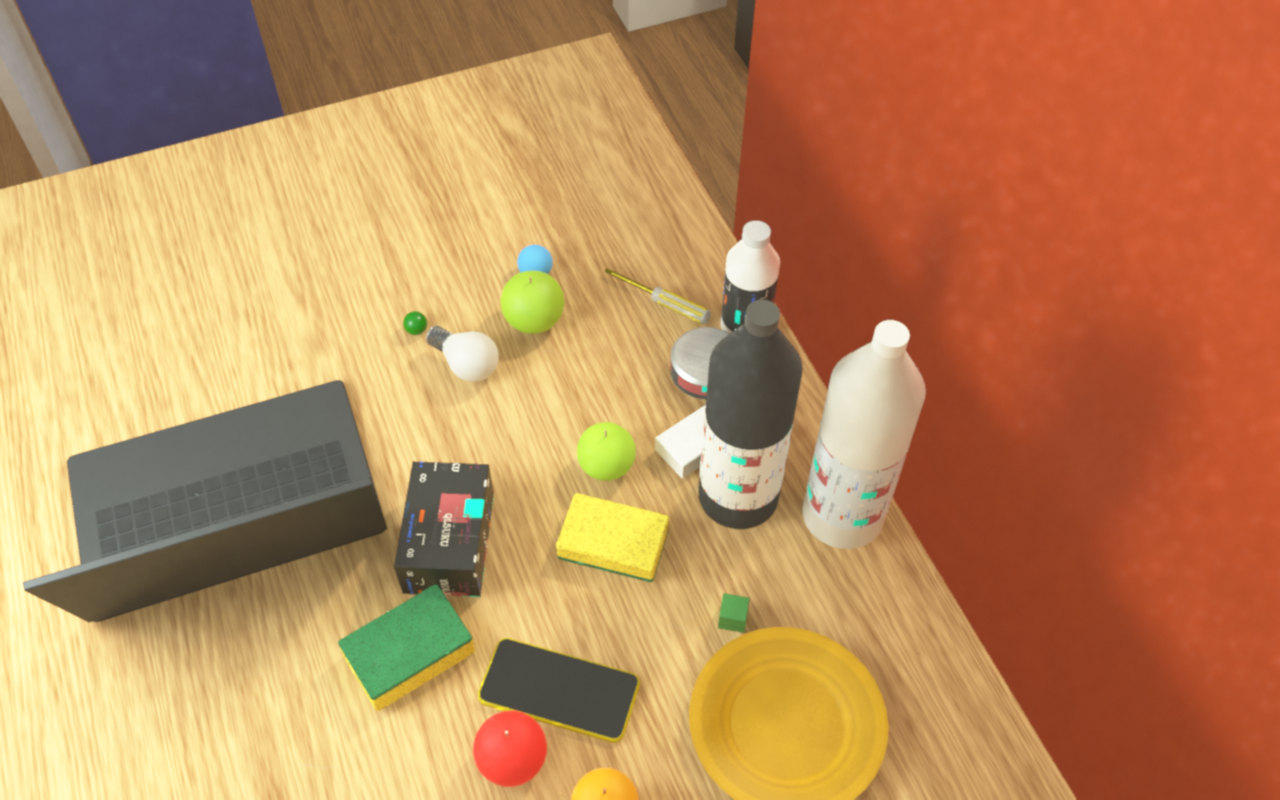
Estimate depth: the bulb at pixel 465,352. I'd say 1.42 m.
Estimate depth: the box at pixel 445,528. I'd say 1.28 m.
Estimate depth: the sponge at pixel 613,537. I'd say 1.31 m.
Estimate depth: the screwdriver at pixel 670,300. I'd say 1.51 m.
